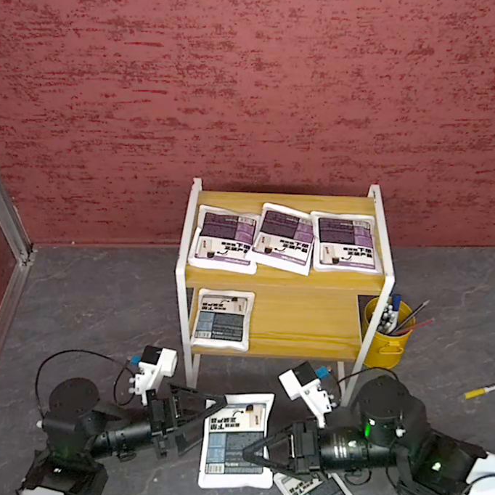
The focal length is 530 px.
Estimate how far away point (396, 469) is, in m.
0.597
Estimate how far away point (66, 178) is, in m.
1.122
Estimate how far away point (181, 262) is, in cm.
72.1
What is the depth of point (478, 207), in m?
1.189
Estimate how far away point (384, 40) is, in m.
0.890
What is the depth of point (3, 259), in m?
1.209
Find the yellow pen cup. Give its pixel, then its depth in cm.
(395, 319), 98.3 cm
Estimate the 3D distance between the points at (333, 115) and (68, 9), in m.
0.491
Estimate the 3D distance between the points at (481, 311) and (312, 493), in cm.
55.7
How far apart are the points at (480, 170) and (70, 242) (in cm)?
94.4
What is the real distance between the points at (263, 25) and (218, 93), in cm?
14.7
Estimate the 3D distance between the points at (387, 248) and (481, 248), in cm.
61.3
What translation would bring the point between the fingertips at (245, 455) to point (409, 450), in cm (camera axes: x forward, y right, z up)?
-10.1, 18.3, 3.6
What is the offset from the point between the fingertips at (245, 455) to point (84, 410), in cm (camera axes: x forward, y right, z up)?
-7.6, -18.6, 7.5
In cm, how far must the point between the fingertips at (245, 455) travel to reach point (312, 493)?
23.9
